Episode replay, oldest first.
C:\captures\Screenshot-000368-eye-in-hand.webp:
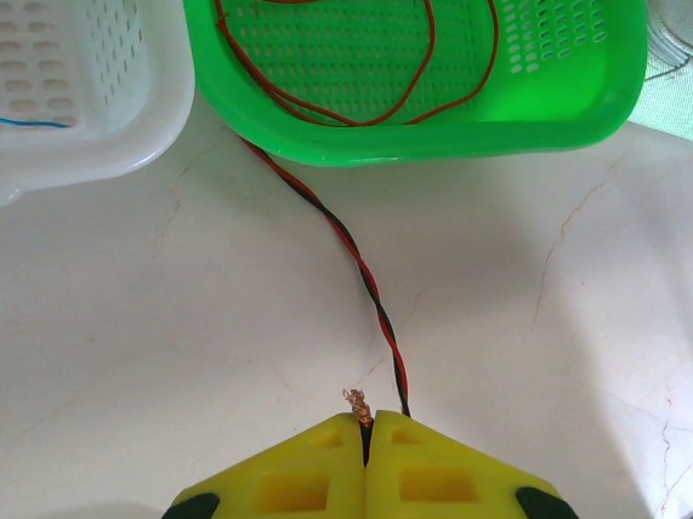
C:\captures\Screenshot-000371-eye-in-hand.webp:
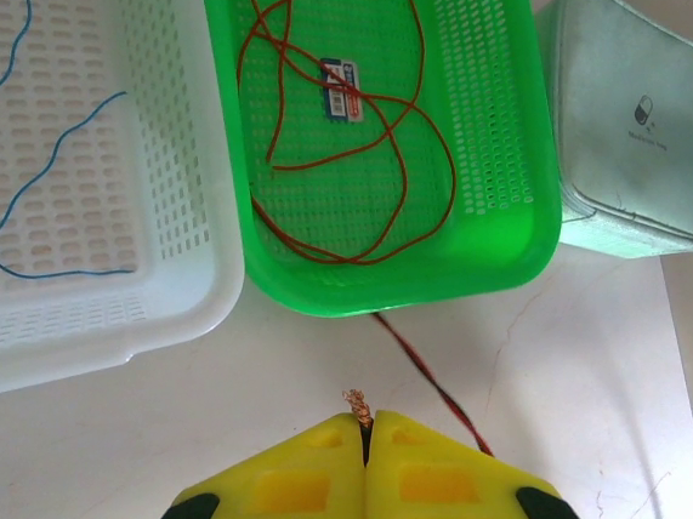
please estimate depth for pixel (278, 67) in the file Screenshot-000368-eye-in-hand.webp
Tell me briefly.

That's 28.9cm.

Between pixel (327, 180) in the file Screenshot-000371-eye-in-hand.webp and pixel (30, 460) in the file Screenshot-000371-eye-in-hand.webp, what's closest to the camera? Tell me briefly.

Pixel (30, 460) in the file Screenshot-000371-eye-in-hand.webp, it seems.

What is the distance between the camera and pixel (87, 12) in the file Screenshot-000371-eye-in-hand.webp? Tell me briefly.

It's 32.9cm away.

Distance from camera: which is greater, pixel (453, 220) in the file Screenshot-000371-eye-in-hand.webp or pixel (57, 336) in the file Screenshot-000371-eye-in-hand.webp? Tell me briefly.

It would be pixel (453, 220) in the file Screenshot-000371-eye-in-hand.webp.

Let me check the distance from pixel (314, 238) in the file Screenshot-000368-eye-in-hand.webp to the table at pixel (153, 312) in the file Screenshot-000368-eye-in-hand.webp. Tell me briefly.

I'd say 10.1cm.

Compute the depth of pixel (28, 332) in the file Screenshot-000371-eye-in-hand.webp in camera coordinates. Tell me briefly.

Close to 23.9cm.

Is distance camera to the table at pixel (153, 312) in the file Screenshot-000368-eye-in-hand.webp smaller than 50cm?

yep

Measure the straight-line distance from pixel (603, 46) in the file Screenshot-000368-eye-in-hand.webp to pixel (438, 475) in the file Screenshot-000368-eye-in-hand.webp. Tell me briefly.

Estimated: 30.1cm.

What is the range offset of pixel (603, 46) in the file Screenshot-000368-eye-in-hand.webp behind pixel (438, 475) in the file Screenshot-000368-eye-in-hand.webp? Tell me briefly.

Pixel (603, 46) in the file Screenshot-000368-eye-in-hand.webp is farther by 21.1cm.

